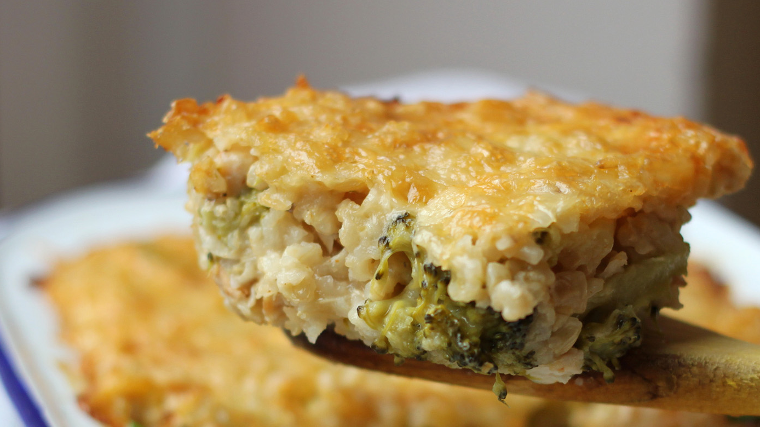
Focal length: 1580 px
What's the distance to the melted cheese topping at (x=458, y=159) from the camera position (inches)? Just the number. 11.8
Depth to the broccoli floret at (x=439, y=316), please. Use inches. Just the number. 11.1
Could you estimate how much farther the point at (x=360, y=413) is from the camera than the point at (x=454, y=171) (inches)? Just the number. 2.7
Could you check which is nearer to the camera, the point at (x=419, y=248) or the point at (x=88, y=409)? point at (x=419, y=248)
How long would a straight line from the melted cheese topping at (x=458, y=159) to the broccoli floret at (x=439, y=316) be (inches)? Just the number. 1.4
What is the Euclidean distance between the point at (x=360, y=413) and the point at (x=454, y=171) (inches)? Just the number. 3.4
